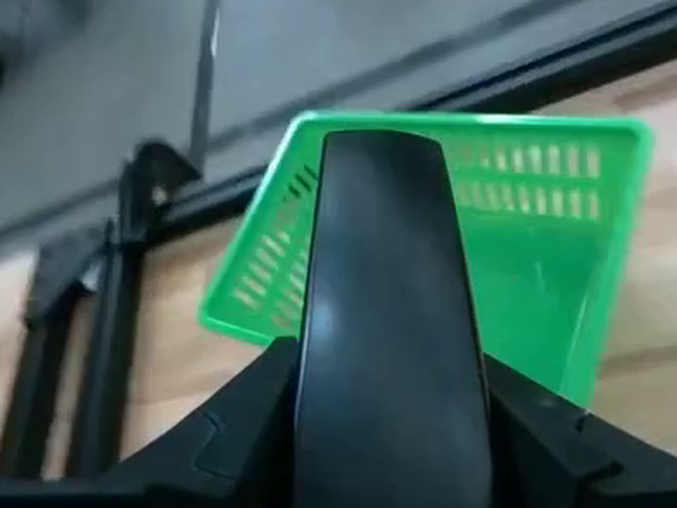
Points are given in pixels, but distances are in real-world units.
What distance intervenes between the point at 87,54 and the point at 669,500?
3.05 metres

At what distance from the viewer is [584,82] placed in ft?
1.07

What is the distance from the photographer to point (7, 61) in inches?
116.47

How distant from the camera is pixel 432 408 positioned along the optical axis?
0.253 ft

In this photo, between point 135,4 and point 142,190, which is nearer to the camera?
point 142,190

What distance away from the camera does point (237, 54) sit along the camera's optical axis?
2.08 m

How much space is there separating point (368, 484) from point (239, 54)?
218.3 cm

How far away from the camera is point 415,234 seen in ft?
0.32

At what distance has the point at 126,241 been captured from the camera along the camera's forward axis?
407 millimetres

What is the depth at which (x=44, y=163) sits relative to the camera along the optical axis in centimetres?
225.7

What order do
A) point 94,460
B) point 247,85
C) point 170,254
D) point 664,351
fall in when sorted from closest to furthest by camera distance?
point 664,351
point 94,460
point 170,254
point 247,85

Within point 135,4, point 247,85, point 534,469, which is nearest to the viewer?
point 534,469

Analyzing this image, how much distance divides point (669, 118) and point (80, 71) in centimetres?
277.8

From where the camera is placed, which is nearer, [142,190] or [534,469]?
[534,469]

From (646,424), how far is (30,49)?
3.44 meters

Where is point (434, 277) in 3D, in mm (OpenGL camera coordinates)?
(16, -4, -92)

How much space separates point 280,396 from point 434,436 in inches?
0.89

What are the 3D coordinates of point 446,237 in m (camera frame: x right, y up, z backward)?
(0.019, 0.003, -0.098)

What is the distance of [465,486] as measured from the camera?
0.07 m

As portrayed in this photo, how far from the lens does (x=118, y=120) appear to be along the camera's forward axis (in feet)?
7.29

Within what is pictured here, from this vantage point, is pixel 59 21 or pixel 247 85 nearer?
pixel 247 85

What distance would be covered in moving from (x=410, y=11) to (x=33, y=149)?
65.26 inches

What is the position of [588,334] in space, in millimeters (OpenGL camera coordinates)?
(93, -30, -209)
